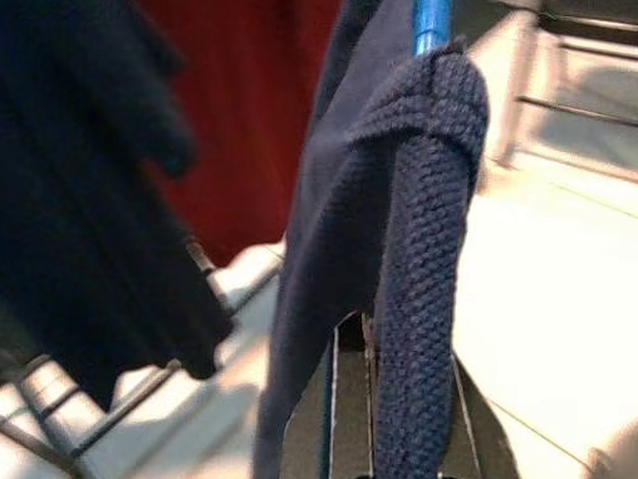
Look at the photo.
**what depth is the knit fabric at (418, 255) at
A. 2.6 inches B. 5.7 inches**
A. 2.6 inches

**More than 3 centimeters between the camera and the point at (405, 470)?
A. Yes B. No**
A. Yes

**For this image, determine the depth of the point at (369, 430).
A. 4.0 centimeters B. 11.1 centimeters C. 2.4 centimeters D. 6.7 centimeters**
D. 6.7 centimeters

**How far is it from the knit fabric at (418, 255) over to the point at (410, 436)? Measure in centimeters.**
2.3 centimeters

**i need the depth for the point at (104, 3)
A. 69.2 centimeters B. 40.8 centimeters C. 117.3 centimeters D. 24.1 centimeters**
B. 40.8 centimeters

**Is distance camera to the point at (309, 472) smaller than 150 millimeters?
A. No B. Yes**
B. Yes

